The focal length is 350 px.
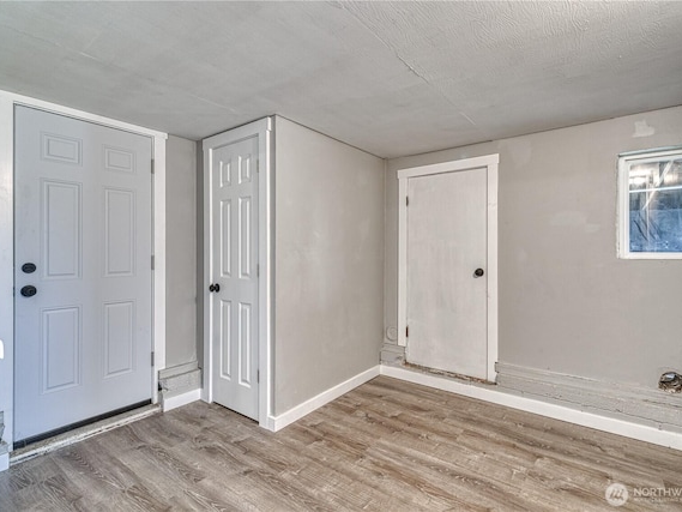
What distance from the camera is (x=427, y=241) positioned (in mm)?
3467

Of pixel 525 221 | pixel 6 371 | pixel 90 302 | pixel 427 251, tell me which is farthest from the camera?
pixel 427 251

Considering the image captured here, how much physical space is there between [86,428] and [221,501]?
128 centimetres

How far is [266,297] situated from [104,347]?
1237mm

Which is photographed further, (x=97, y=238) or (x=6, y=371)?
(x=97, y=238)

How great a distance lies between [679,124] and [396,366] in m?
2.90

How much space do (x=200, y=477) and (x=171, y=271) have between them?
1.62 metres

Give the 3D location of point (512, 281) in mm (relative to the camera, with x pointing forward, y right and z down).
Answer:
(3006, 1443, 212)

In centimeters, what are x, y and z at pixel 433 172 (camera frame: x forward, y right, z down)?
(339, 88, -80)

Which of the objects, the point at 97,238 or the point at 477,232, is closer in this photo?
the point at 97,238

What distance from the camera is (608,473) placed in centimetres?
209

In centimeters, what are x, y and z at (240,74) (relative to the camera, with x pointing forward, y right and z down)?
(191, -55, -99)

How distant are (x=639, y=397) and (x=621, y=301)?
2.16 feet

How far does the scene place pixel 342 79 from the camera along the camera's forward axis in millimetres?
1985

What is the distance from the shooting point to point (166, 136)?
286cm

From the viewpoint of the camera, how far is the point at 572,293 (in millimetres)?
2742

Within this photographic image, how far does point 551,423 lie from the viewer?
267 centimetres

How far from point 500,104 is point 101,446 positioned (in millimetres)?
3452

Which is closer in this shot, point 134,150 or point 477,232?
point 134,150

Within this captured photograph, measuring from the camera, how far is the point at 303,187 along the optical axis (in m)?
2.77

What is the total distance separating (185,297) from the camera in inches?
119

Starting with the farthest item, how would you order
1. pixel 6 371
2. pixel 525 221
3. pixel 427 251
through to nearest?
pixel 427 251
pixel 525 221
pixel 6 371

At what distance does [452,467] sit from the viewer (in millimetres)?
2110
